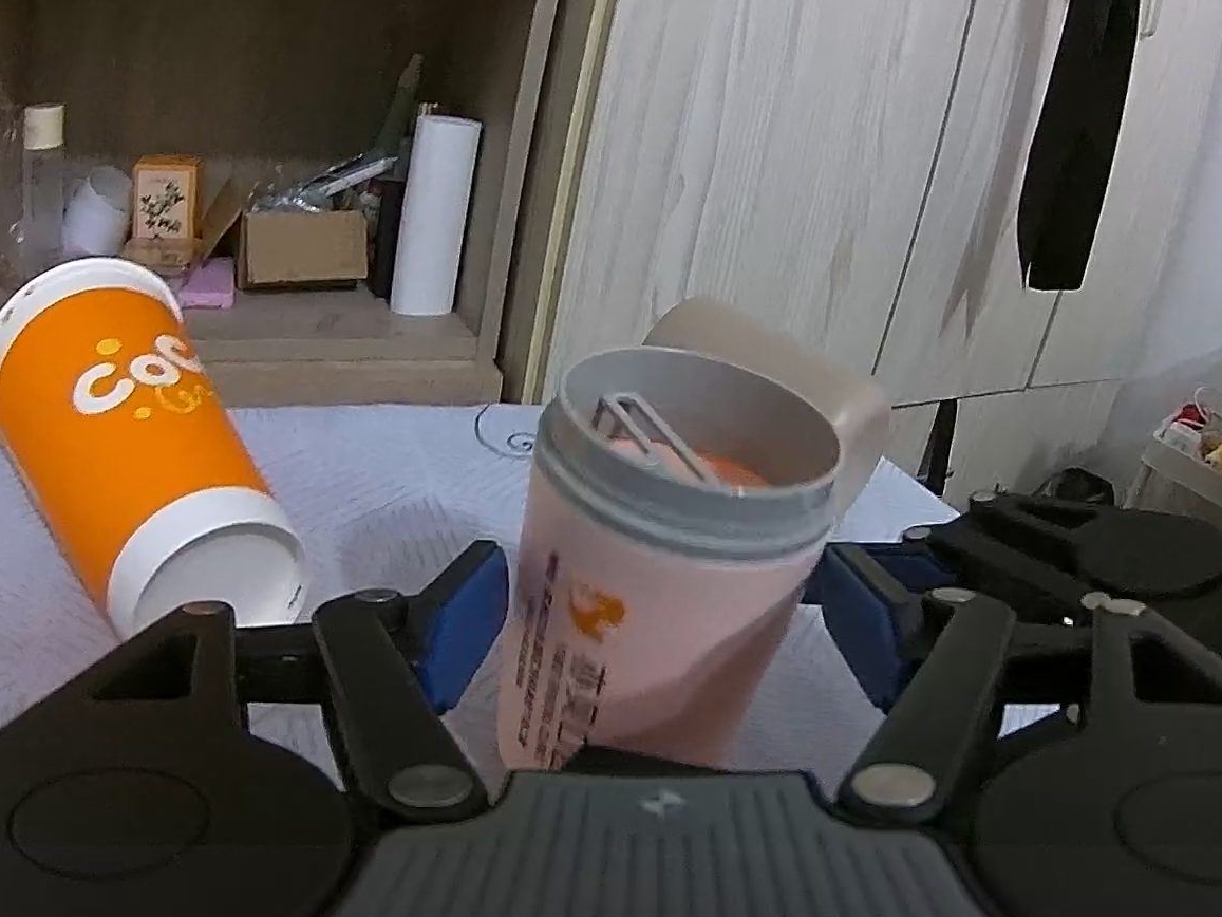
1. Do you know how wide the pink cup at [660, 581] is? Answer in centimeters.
I'd put it at 5.2 cm.
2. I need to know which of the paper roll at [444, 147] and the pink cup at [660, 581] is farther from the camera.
The more distant is the paper roll.
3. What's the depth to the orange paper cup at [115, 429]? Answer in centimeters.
About 17.8 cm.
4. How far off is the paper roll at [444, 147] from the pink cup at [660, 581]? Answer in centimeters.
Just about 58.8 cm.
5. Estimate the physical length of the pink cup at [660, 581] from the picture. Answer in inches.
3.2 in or so.
